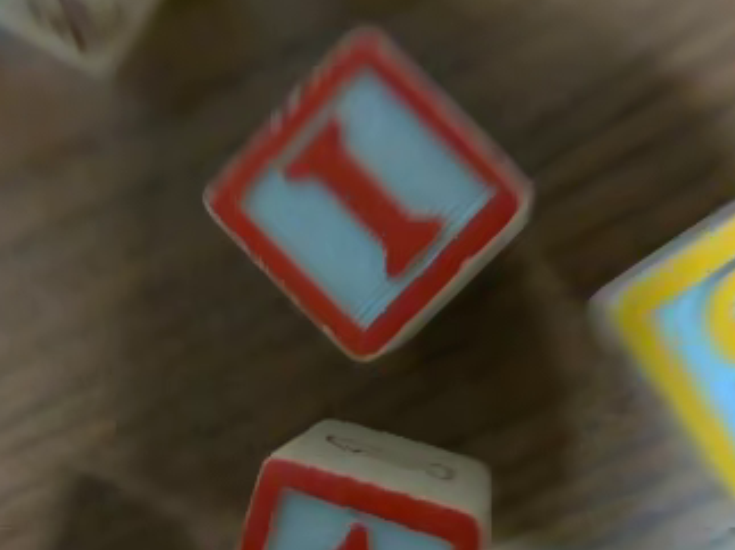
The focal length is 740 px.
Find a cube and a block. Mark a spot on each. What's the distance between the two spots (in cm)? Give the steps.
Cube: pixel (365, 528), depth ≈ 9.3 cm
Block: pixel (369, 196), depth ≈ 9.0 cm
Gap in the image plane ≈ 4.1 cm
Depth gap = 9.3 - 9.0 = 0.3 cm
Distance = √(gap in the image plane² + depth gap²) = √(4.1² + 0.3²) = 4.1 cm
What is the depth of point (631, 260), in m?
0.117
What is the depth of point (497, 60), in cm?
11.7
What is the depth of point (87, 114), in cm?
12.5
